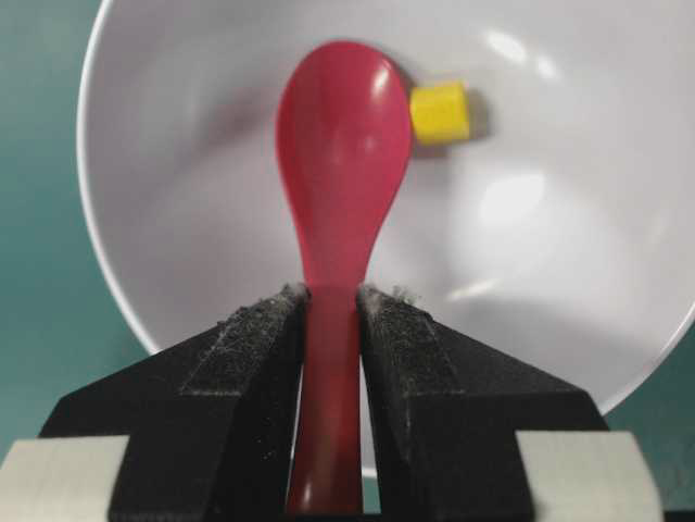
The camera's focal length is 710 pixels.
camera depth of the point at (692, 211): 16.9 cm
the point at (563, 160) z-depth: 20.3 cm
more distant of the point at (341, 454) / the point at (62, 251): the point at (62, 251)
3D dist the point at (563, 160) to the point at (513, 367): 12.0 cm
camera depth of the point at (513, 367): 9.9 cm
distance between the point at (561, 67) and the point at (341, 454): 12.3 cm
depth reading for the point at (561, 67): 19.5 cm
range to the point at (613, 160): 19.1 cm
